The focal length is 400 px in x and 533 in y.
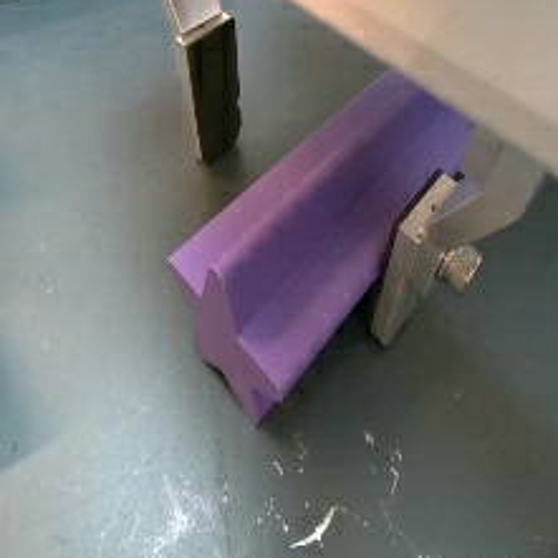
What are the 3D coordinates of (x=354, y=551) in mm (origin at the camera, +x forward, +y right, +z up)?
(100, 20, -53)

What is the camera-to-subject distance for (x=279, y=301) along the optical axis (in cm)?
10.3

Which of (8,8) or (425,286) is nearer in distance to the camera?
(425,286)

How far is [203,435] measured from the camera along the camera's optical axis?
0.367ft

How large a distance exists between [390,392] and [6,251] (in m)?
0.14

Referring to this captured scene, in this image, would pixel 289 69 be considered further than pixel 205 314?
Yes

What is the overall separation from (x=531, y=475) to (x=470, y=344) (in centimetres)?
3.4

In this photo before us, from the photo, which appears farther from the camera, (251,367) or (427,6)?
(251,367)

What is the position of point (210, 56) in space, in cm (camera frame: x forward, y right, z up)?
(15.4, -2.6, 6.5)

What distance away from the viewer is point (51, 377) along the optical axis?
0.12 m

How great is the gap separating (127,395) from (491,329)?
0.397 ft

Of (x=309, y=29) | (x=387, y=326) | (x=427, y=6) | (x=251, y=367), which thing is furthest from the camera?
(x=309, y=29)

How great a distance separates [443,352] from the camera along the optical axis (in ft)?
0.43

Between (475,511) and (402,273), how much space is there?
0.174 feet

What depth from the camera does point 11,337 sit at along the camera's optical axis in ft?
0.40

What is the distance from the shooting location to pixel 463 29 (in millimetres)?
63

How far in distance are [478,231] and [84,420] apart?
4.42 inches

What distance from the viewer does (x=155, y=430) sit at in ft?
0.37

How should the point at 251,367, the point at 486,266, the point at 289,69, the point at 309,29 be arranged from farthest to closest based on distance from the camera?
1. the point at 309,29
2. the point at 289,69
3. the point at 486,266
4. the point at 251,367

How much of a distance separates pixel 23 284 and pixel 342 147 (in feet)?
0.37

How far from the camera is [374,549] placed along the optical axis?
0.10 m

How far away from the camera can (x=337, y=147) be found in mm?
124

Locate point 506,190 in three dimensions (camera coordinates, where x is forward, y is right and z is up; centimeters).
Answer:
(8.6, 4.9, 1.4)
